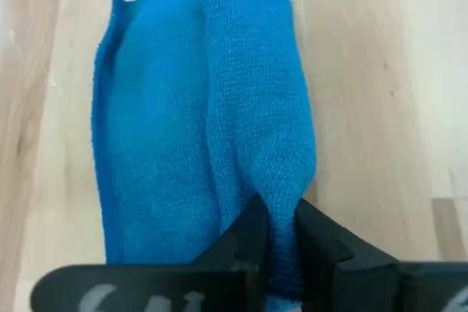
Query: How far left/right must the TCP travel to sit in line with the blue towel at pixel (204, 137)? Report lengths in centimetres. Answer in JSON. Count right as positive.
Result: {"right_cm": -3.1}
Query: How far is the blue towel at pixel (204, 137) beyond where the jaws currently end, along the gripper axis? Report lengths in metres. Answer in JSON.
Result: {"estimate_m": 0.025}
